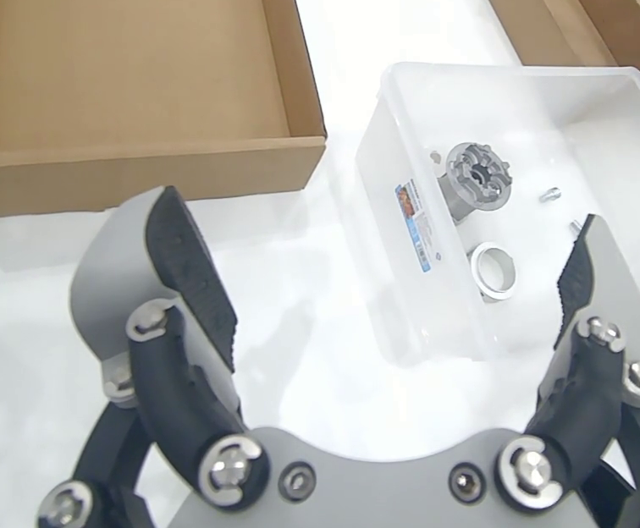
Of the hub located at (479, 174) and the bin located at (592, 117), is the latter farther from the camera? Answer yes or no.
Yes
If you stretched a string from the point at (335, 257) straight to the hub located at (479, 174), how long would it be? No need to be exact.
13 cm
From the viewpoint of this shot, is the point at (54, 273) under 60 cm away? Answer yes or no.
Yes
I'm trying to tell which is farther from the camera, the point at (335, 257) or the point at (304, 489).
The point at (335, 257)
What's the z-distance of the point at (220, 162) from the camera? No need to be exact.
24 cm
